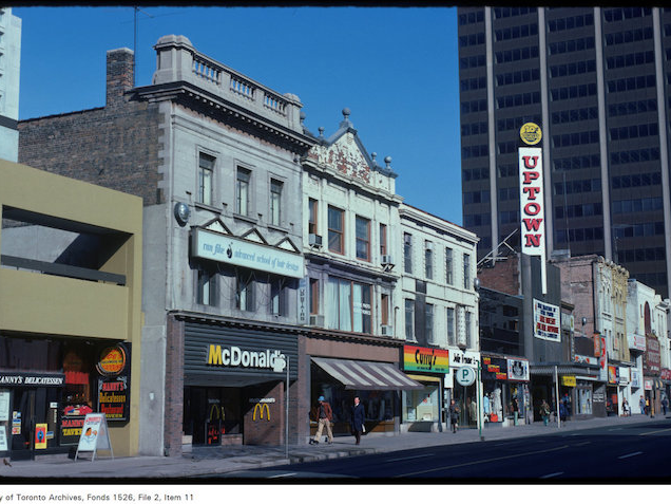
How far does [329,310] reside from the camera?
42188 millimetres

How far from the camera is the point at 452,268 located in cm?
5480

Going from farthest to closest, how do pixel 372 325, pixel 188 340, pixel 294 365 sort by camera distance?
pixel 372 325
pixel 294 365
pixel 188 340

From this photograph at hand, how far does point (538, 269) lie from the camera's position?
70.1 metres

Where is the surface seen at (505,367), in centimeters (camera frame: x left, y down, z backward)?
(-1165, 786, -6088)

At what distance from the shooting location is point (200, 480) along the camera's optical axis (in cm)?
661

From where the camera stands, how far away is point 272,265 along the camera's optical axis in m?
37.5

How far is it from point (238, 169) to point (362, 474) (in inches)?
729

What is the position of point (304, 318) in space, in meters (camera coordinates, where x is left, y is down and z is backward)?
(1.38, 2.95, -39.50)

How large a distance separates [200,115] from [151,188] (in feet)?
11.9

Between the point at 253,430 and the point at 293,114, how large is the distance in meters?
14.1

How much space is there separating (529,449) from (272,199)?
50.0 ft

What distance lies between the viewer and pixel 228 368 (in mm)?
34572

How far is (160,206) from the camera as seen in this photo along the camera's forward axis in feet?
106

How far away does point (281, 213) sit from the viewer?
39100mm

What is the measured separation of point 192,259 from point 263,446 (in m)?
8.54

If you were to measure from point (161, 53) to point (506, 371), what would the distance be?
119 feet

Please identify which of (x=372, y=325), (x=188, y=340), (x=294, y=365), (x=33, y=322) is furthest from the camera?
(x=372, y=325)

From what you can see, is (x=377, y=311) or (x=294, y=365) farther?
(x=377, y=311)

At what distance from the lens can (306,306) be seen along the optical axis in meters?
39.8

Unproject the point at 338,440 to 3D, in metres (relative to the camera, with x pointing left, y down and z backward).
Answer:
(-0.12, 8.68, -41.19)

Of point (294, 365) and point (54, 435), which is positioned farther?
point (294, 365)
